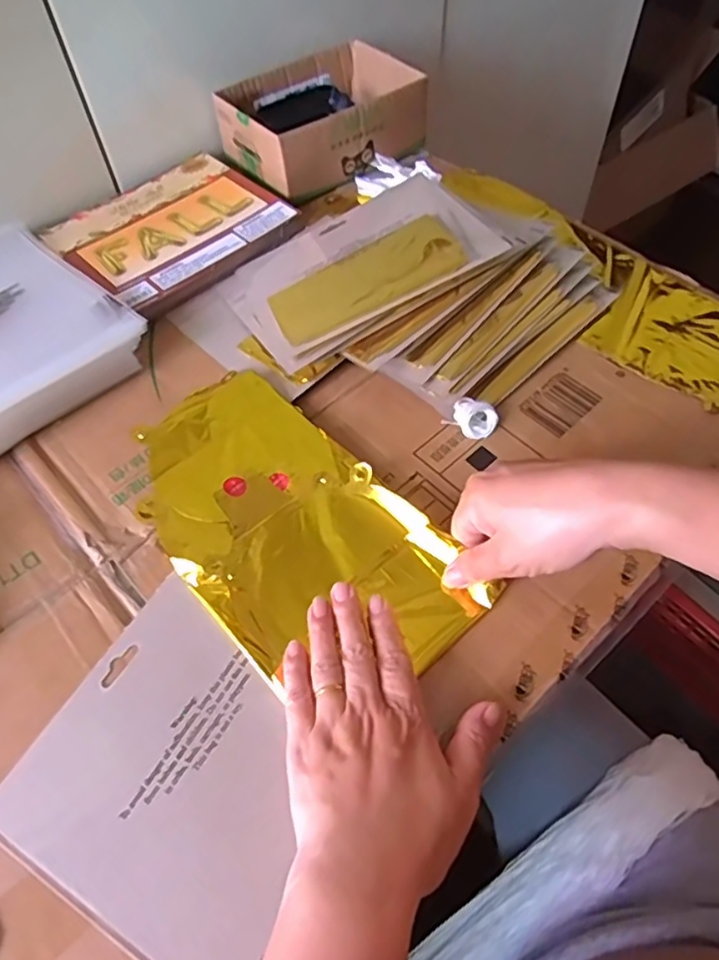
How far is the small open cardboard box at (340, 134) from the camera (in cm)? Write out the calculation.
Endpoints: (224, 153), (427, 77)
True size: about 23.1 cm
Size in pixels = sqrt((427 - 224)^2 + (153 - 77)^2) = 217 px
Focal length: about 620 px
Depth = focal length * true size / size in pixels = 620 * 23.1 / 217 = 66.0 cm
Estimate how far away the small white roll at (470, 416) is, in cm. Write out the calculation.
Endpoints: (453, 404), (493, 431)
True size: about 3.5 cm
Size in pixels = sqrt((493 - 453)^2 + (431 - 404)^2) = 48 px
Depth = focal length * true size / size in pixels = 620 * 3.5 / 48 = 45.2 cm
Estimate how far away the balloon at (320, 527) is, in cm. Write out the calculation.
Endpoints: (200, 391), (420, 673)
True size: about 23.9 cm
Size in pixels = sqrt((420 - 200)^2 + (673 - 391)^2) = 358 px
Depth = focal length * true size / size in pixels = 620 * 23.9 / 358 = 41.4 cm
